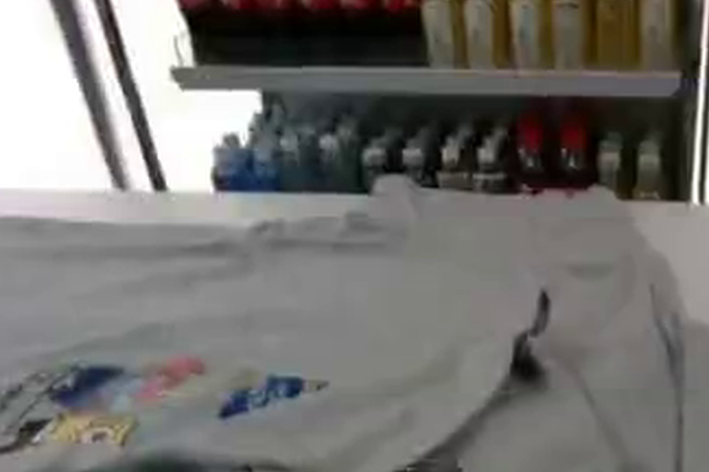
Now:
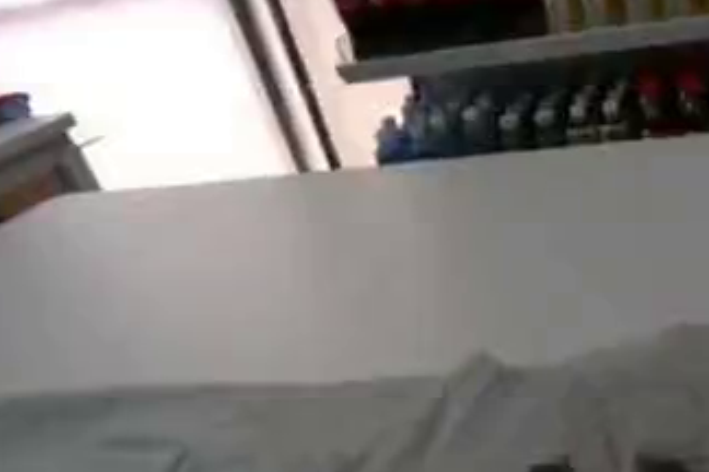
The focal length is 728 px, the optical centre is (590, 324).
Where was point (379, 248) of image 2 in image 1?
[201, 303]
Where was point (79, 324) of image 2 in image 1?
out of view
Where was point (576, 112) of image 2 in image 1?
[448, 155]
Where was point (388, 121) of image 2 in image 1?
[230, 138]
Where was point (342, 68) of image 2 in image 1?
[178, 72]
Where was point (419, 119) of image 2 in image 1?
[267, 140]
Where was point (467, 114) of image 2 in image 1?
[324, 142]
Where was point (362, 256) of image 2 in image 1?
[174, 313]
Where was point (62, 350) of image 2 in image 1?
out of view
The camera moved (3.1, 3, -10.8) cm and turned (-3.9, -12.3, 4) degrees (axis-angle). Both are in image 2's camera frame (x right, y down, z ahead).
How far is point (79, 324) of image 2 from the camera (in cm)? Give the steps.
Same point in image 1: out of view, so can't triangulate
Depth by eye ≈ 53.5 cm
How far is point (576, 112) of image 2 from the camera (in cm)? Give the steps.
Same point in image 1: (448, 155)
Lens distortion: small
Without the rotation = (448, 155) rotated by (3.9, 12.3, -4) degrees = (592, 111)
Shift in x = 592 − 576 = 16 px
Pixels from centre = 592 − 590 = 2 px
Depth = (focal length × move right − pixels from centre × move ahead) ÷ shift = (728 × 3.1 − 2 × (-10.8)) ÷ 16 = (2256.8 − (-21.6)) ÷ 16 = 2278.4 ÷ 16 = 142.4 cm
